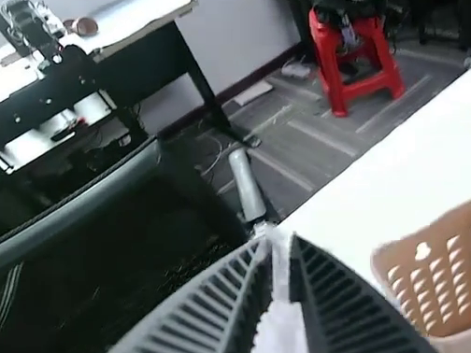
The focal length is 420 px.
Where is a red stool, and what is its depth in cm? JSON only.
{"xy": [368, 29], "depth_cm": 178.7}
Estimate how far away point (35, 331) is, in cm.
59.0
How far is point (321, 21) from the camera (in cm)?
174.2
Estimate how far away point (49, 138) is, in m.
1.206
